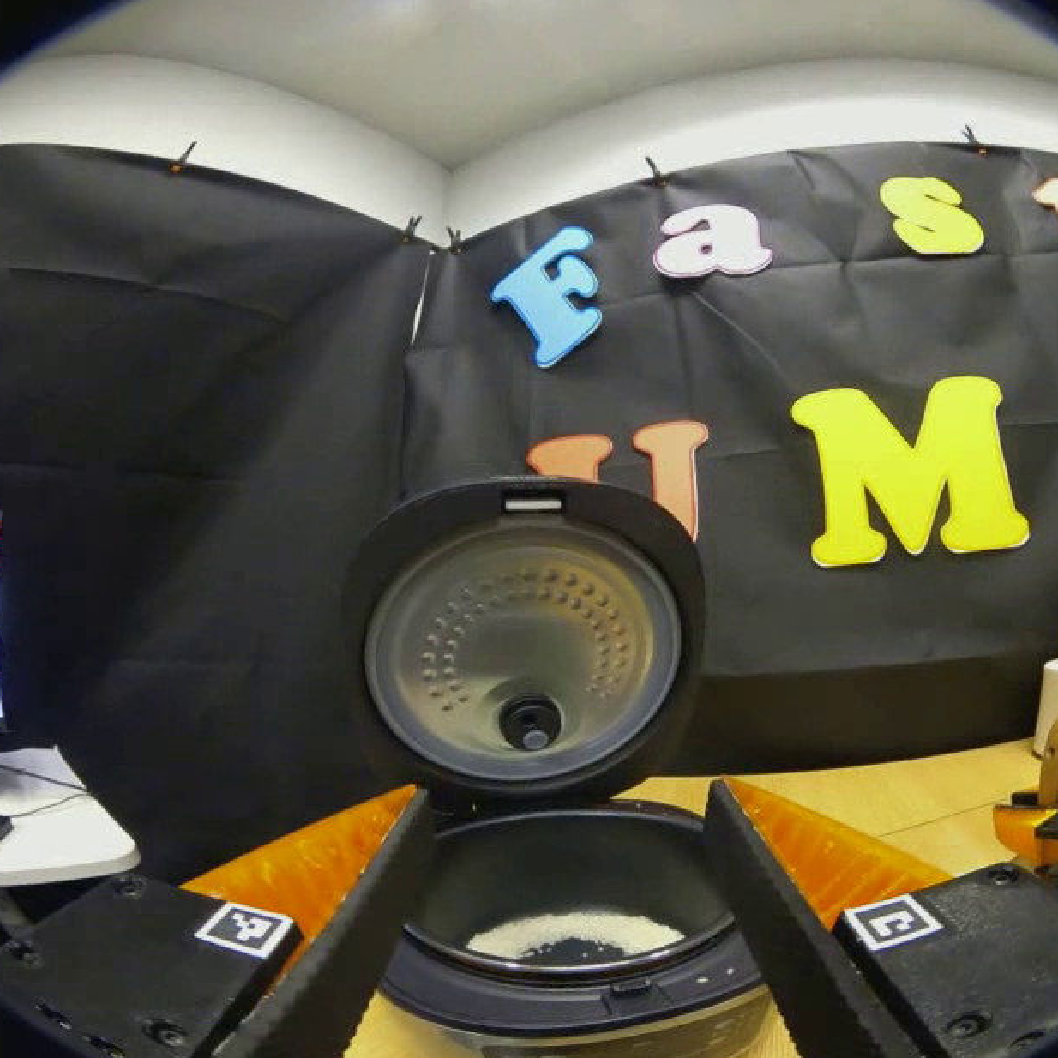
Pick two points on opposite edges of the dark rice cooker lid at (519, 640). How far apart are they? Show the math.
True size ≈ 20.9 cm
Edges: (355, 650), (701, 631)
Apparent size = √((701 - 355)² + (650 - 631)²) = 347 px
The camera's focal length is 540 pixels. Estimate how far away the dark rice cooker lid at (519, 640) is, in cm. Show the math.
Distance from the camera = focal length · true size / apparent size = 540 · 20.9 / 347 = 32.5 cm
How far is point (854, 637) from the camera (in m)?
0.67
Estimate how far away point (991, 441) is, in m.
0.57
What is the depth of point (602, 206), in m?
0.90
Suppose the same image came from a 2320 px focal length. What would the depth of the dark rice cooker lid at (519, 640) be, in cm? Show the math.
Distance from the camera = focal length · true size / apparent size = 2320 · 20.9 / 347 = 139.7 cm
